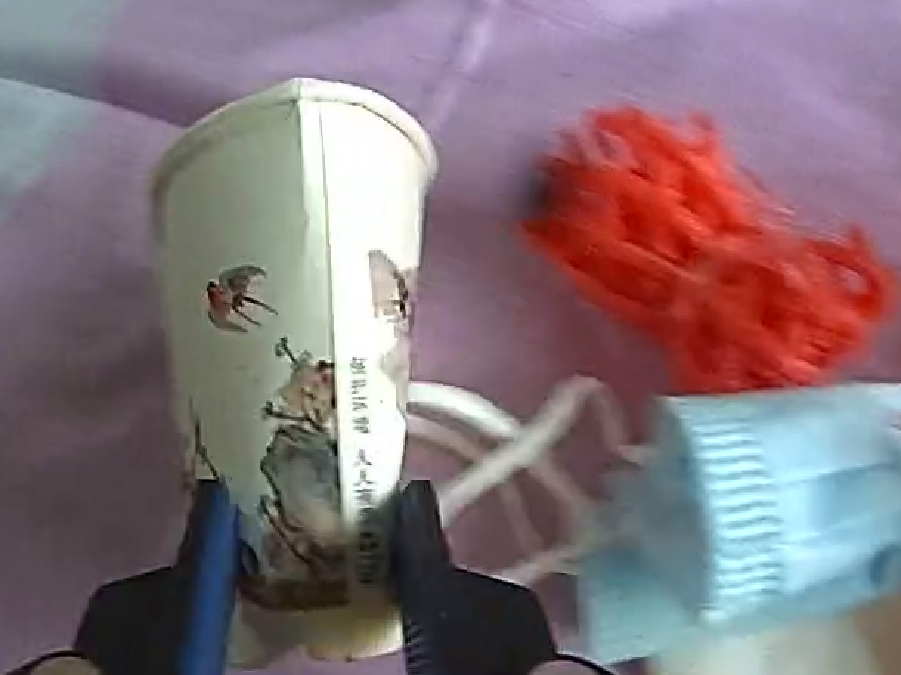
[request] Which side should I shove the white paper cup from, right or left, so it slides out of the frame across the closer side edge?
[reply] right
[request] Tap the white paper cup on its right side, camera view. Does the white paper cup end up farther or closer, relative to the blue face mask?
[reply] farther
[request] In top-left-origin pixel coordinates, is the y of the blue face mask minus the y of the white paper cup negative or positive?
[reply] positive
[request] To spot the blue face mask near the beginning of an edge-to-edge sweep of the photo, should the sweep begin at the left or right edge?
[reply] right
